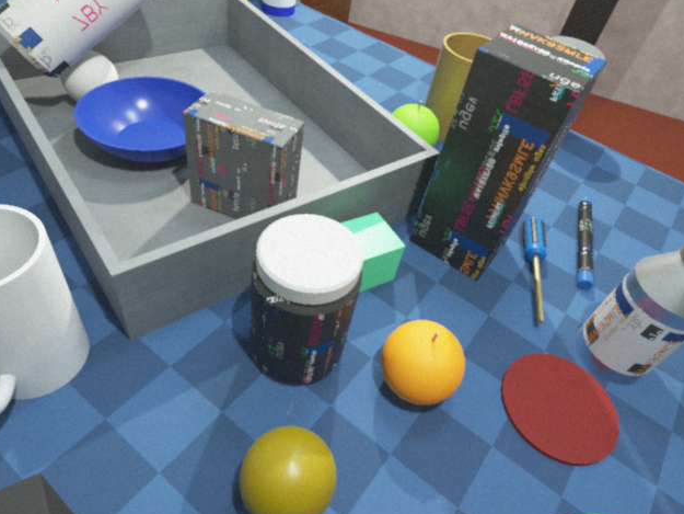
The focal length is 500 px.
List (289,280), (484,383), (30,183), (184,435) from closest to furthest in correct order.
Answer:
1. (289,280)
2. (184,435)
3. (484,383)
4. (30,183)

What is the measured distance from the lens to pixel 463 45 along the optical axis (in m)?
0.603

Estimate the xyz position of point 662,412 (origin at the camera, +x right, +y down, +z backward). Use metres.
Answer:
(0.254, 0.123, -0.396)

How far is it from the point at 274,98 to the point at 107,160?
220 mm

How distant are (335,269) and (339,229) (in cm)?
3.5

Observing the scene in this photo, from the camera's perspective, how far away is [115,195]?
46.4 centimetres

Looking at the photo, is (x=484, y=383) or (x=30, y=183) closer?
(x=484, y=383)

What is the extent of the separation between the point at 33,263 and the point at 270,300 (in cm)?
13.0

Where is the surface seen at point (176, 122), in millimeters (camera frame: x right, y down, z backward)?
(-182, -148, -546)

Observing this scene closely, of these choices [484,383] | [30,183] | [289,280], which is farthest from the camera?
[30,183]

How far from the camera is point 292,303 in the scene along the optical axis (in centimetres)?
29.7

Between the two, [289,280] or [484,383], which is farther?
[484,383]

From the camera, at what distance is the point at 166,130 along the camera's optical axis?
0.536 metres

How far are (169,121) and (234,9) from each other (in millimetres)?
206

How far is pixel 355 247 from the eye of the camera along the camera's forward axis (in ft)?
1.030

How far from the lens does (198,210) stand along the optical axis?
467 mm

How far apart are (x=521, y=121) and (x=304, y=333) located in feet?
0.702

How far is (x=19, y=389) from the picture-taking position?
31.9 centimetres

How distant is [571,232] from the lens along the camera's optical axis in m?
0.532

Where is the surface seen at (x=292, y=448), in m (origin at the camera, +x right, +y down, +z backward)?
(-0.027, 0.107, -0.276)

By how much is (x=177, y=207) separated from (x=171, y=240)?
4.3 cm

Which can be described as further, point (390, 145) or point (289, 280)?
point (390, 145)

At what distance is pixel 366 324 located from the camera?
0.410 meters
